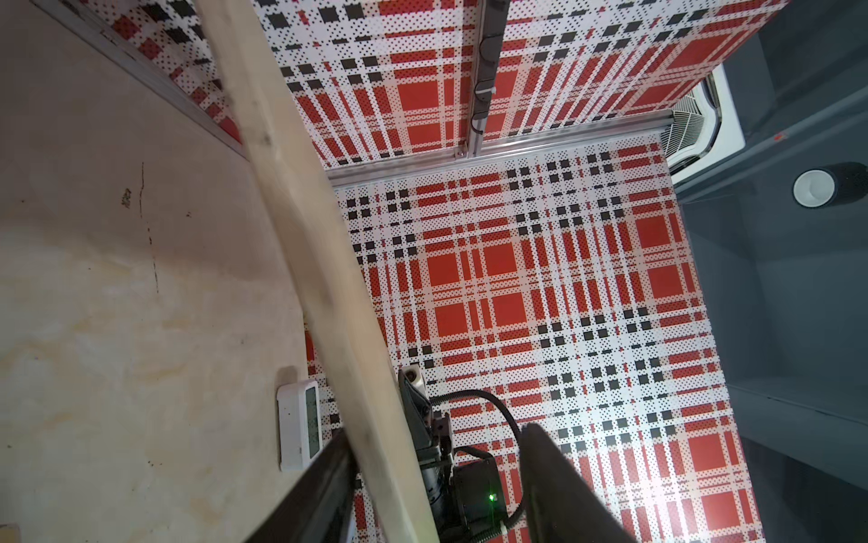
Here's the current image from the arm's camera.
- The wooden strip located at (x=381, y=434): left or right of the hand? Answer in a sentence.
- To grasp the wooden strip located at (x=381, y=434), the jaws have to slide left.
